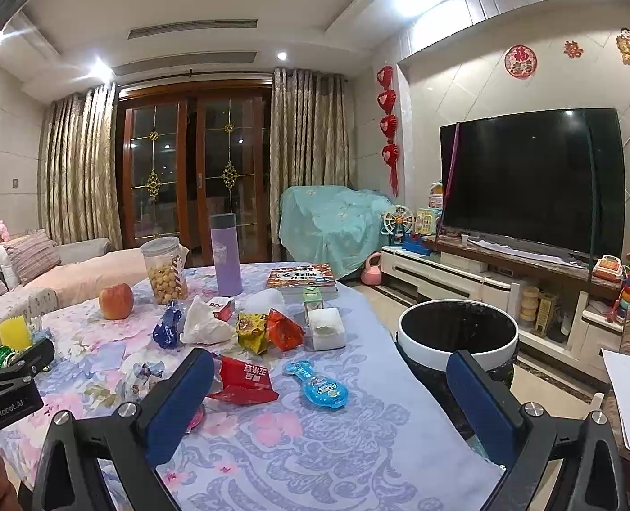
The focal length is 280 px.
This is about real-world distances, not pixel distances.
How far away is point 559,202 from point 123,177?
11.778 feet

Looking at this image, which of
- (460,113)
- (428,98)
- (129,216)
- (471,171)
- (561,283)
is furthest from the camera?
(129,216)

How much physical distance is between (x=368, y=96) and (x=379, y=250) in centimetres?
176.0

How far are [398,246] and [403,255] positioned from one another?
203 millimetres

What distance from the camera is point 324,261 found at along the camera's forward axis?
2084 millimetres

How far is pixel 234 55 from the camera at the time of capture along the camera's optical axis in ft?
7.054

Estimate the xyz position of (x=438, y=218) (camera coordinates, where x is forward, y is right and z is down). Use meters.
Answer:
(1.777, 0.850, -0.263)

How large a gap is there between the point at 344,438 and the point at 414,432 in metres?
0.069

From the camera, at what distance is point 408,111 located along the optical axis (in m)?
2.091

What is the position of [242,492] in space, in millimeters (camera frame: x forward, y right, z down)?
(159, -63, 192)

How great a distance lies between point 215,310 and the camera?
485 mm

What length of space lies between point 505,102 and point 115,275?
8.918 feet

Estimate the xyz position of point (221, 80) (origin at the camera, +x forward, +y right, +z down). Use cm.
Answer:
(249.0, -104.4, -193.3)

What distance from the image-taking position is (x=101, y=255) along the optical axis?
203.5cm

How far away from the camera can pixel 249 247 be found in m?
3.090

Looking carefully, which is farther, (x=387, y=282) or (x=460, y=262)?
(x=387, y=282)

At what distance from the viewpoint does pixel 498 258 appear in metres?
1.176

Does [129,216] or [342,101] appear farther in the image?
[342,101]

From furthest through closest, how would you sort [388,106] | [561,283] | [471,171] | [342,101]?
[342,101]
[388,106]
[471,171]
[561,283]

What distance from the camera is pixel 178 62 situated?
6.618 feet

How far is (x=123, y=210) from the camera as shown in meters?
2.447

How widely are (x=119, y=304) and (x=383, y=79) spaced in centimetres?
261.1
